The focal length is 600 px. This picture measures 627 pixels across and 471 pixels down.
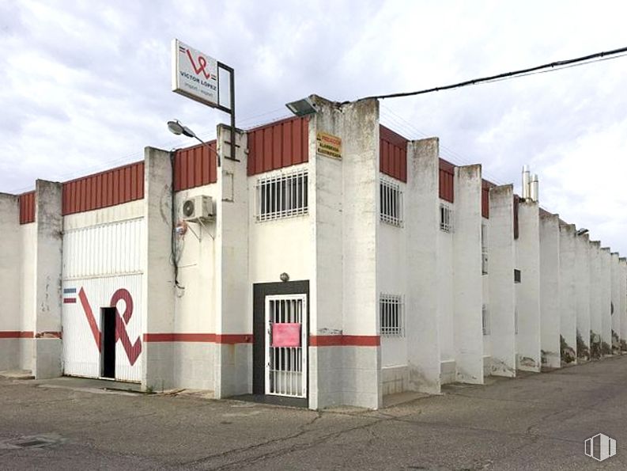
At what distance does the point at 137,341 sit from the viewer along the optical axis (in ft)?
54.7

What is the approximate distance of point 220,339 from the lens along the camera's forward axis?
1370 centimetres

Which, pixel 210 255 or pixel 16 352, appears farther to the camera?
pixel 16 352

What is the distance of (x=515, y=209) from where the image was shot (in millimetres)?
22609

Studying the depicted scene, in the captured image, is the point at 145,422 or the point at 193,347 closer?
the point at 145,422

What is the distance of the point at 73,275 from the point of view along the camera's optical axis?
1906cm

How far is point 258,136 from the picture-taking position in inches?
575

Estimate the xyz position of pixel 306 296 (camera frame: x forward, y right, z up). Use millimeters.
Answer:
(13250, -157, -1343)

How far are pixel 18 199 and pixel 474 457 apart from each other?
18.9 metres

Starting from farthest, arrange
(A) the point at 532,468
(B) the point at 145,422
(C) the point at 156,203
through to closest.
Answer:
(C) the point at 156,203
(B) the point at 145,422
(A) the point at 532,468

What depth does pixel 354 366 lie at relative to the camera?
41.4ft

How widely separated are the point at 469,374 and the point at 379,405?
5550 mm

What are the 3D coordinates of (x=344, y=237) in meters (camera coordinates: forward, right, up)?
(13.16, 0.68, -0.03)

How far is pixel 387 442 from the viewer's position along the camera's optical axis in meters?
9.24

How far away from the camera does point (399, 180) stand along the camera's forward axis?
50.0ft

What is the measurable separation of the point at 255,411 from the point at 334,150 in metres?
5.72

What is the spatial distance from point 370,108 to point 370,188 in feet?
5.79

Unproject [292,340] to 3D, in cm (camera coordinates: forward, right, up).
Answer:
(1330, -46, -233)

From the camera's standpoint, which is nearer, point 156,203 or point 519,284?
point 156,203

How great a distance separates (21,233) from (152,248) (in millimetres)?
8428

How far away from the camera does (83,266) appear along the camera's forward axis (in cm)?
1877

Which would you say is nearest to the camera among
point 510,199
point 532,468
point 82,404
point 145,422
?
point 532,468

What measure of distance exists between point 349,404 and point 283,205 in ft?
15.4
